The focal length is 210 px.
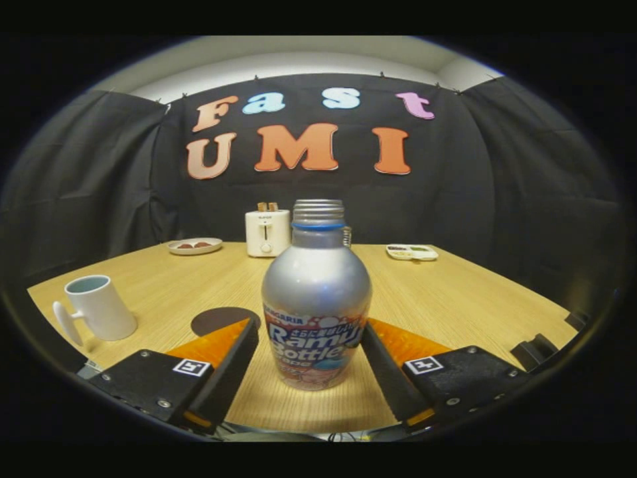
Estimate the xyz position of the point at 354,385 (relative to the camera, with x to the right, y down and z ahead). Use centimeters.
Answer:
(3.7, 15.3, 14.9)

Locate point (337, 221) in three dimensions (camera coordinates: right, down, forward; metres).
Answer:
(0.010, -0.011, 0.112)

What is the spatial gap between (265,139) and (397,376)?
0.99m

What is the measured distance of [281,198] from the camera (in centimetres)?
88.2

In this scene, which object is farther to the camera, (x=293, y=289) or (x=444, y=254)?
(x=444, y=254)

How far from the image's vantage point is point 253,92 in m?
0.79

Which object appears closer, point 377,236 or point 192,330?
point 192,330

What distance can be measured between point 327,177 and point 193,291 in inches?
27.74

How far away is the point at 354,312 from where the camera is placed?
4.28 inches

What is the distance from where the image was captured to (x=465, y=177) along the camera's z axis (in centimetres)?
78.0

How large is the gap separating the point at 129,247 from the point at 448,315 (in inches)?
50.71

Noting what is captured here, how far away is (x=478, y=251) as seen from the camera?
83.5cm

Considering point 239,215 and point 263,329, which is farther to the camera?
point 239,215

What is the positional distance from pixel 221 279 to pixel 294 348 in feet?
1.26

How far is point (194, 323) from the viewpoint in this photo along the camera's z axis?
23.6 centimetres

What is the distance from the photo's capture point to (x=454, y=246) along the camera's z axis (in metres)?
0.85

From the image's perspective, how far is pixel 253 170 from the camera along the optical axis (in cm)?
86.6

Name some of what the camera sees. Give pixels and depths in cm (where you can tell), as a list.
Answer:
- white cup (97, 309)
- wooden tabletop (455, 292): 35.8 cm
- silver bottle (316, 299): 10.1 cm
- white toaster (267, 232): 65.8 cm
- dark round coaster (219, 319): 26.1 cm
